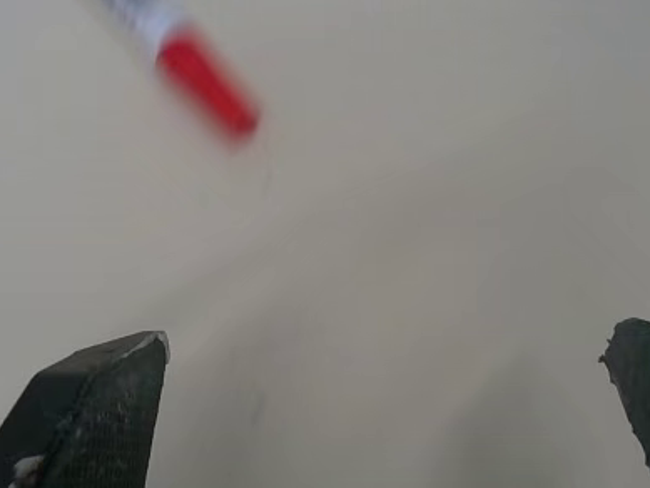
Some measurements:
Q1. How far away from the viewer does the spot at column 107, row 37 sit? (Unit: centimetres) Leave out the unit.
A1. 15.9

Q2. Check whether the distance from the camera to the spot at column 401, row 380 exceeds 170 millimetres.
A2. Nope.

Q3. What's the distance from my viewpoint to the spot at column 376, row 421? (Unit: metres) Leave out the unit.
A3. 0.127

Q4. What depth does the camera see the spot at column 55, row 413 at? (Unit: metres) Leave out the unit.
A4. 0.068

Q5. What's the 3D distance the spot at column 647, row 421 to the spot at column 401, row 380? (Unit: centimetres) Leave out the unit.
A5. 5.2

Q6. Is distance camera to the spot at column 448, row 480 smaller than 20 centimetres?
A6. Yep.

